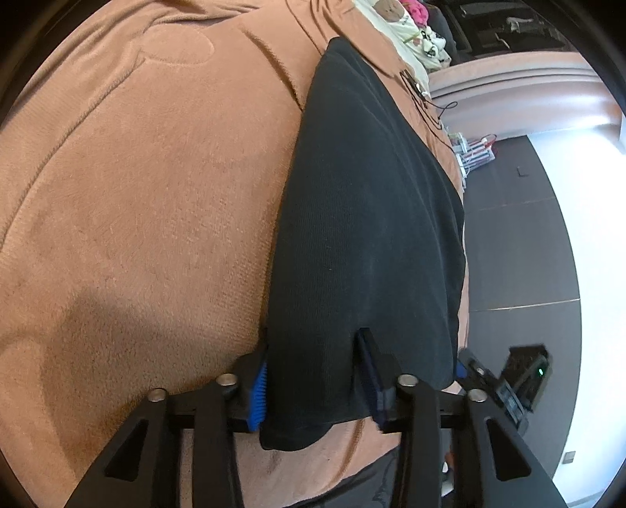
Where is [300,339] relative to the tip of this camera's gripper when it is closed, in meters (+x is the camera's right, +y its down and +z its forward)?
(-0.006, -0.003, -0.025)

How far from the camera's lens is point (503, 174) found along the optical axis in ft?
4.05

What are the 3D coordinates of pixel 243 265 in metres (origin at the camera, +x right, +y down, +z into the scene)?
(-0.031, -0.002, 0.101)

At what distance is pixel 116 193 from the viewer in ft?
0.20

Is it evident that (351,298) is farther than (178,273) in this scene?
Yes

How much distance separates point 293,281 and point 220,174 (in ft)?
0.20

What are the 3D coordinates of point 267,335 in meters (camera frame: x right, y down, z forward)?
(-0.021, 0.029, 0.104)

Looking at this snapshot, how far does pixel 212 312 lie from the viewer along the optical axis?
0.09 meters

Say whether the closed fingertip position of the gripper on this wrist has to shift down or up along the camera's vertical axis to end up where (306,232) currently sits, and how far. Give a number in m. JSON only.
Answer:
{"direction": "up", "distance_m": 0.053}

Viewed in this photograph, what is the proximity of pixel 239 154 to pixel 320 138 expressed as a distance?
0.06m

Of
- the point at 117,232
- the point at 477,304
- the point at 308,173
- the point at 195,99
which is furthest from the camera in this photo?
the point at 477,304

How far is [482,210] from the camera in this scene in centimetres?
133.6

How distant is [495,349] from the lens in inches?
41.53

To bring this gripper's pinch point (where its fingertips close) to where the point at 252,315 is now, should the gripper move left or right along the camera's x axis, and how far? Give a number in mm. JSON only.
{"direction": "left", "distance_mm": 27}

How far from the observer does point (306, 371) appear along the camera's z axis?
0.340 ft

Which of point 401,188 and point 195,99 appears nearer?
point 195,99

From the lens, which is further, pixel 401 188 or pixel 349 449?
pixel 401 188

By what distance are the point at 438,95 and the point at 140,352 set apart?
1.65 m

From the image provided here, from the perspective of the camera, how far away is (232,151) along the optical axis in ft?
0.33

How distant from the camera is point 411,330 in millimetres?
169

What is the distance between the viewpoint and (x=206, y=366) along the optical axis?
0.271 ft

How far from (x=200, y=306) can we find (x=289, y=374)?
0.05 m

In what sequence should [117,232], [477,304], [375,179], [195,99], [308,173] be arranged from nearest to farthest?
[117,232] < [195,99] < [308,173] < [375,179] < [477,304]

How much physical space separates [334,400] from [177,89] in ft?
0.56

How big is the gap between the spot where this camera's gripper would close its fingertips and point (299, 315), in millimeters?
28

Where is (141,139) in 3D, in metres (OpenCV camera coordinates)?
(-0.068, -0.051, 0.066)

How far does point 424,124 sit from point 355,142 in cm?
46.7
